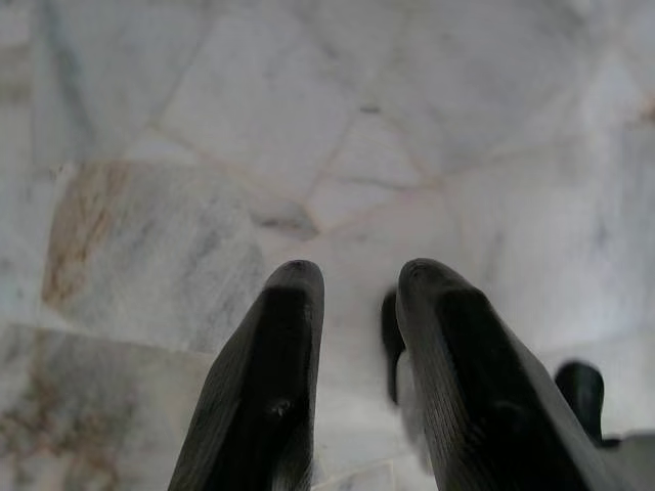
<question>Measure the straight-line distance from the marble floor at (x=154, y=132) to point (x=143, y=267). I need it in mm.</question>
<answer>260 mm.</answer>
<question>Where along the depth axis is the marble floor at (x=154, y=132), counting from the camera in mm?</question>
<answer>782 mm.</answer>
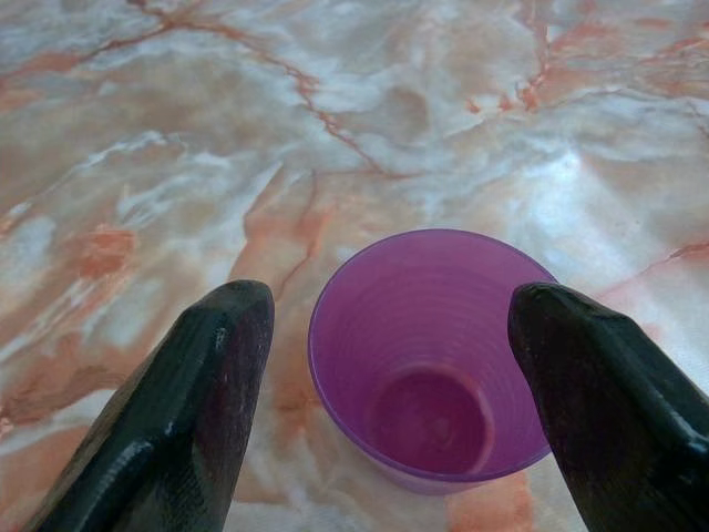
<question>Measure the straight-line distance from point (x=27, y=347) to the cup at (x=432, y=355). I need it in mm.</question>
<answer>208 mm.</answer>
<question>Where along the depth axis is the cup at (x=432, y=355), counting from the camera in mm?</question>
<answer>187 mm.</answer>
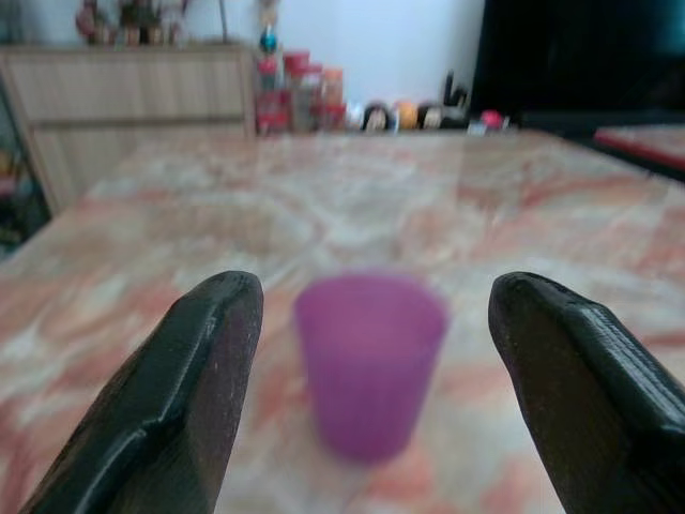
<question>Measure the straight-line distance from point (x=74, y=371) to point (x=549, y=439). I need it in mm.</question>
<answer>307 mm.</answer>
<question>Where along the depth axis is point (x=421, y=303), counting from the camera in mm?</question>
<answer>225 mm.</answer>
